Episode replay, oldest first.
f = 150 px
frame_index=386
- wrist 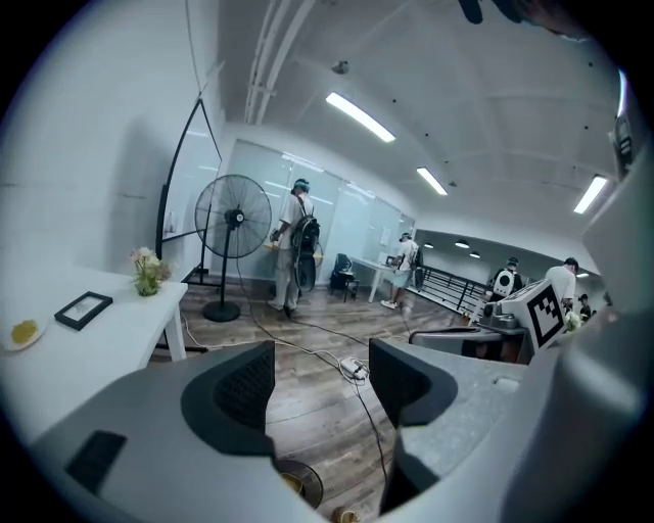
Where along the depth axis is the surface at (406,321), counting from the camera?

2.58 m

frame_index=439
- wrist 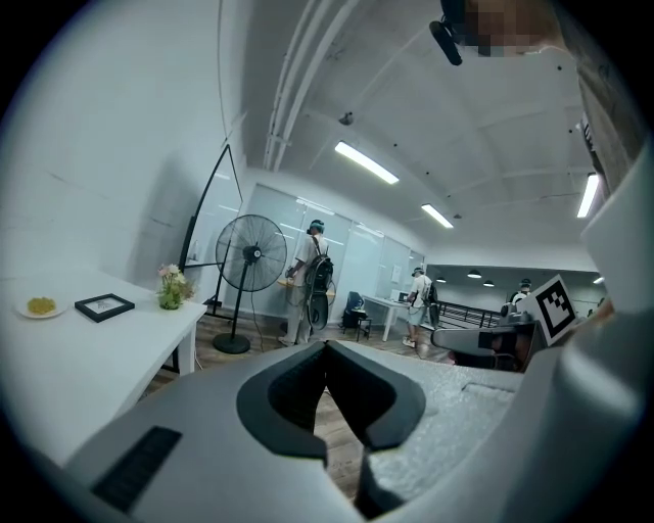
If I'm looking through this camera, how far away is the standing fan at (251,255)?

1.53 m

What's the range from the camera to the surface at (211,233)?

1.17 m

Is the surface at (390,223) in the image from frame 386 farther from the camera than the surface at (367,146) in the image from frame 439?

Yes

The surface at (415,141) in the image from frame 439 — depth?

2.36 m

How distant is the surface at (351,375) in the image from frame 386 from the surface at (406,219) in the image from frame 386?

4.90 m

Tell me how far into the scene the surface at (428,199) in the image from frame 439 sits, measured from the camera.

3.67 m

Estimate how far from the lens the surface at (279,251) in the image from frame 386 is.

1.83 m

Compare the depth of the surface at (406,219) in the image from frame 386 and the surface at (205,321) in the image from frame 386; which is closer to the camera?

The surface at (205,321) in the image from frame 386

